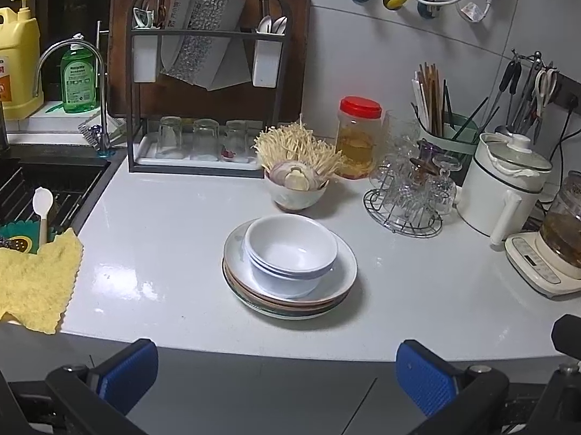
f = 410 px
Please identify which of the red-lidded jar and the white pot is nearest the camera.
The white pot.
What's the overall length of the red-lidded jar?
17.9 cm.
